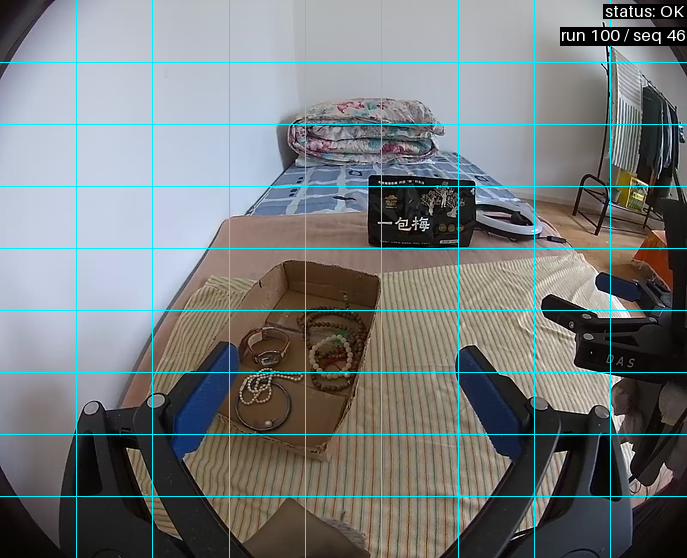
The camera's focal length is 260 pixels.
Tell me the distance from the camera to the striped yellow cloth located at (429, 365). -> 32.0 cm
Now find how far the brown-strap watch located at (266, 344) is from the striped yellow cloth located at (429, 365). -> 22.6 cm
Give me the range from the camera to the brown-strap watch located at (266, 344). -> 35.5 cm
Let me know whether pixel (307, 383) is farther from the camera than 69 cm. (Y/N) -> N
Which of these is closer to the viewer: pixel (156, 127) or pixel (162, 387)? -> pixel (162, 387)
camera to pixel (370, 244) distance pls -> 57.0 cm
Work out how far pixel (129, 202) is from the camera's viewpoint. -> 32.2 cm
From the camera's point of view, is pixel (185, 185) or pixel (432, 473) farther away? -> pixel (185, 185)
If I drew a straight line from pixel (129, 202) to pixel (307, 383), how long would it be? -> 40.5 cm
